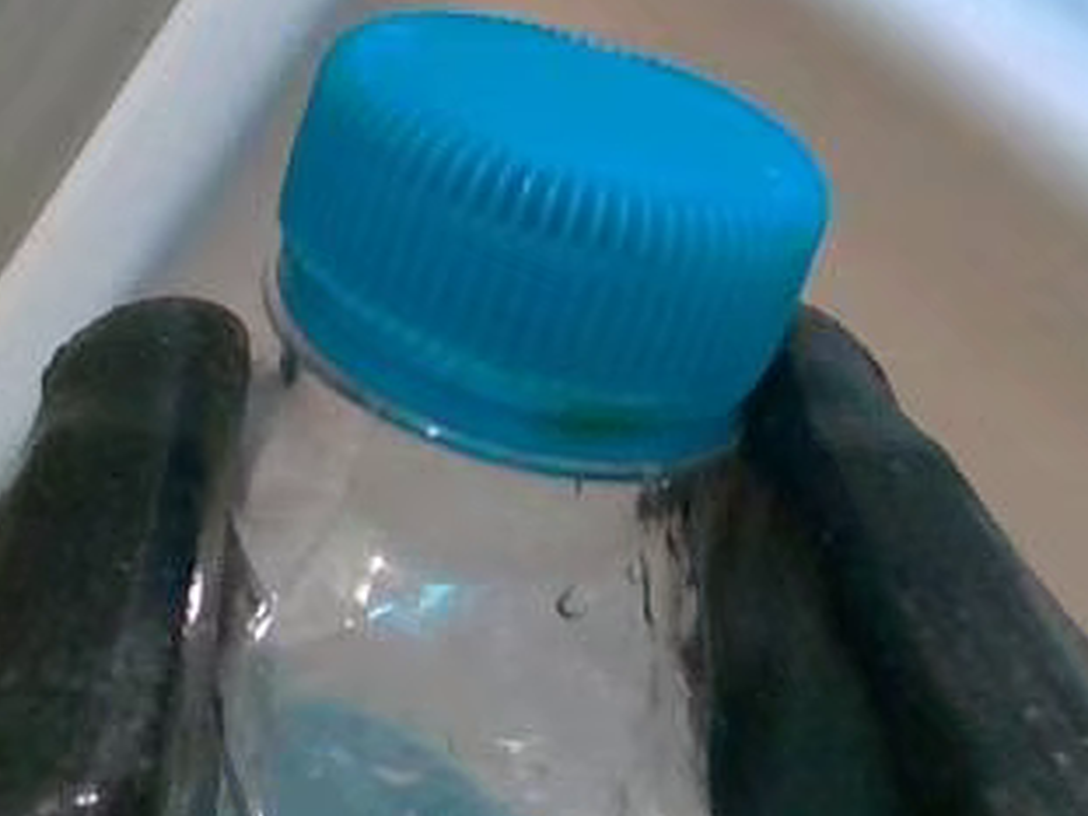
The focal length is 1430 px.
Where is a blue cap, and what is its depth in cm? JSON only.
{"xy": [550, 236], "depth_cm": 7.1}
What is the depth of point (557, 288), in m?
0.07
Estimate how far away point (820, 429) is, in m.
0.07
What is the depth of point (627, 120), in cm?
7.8
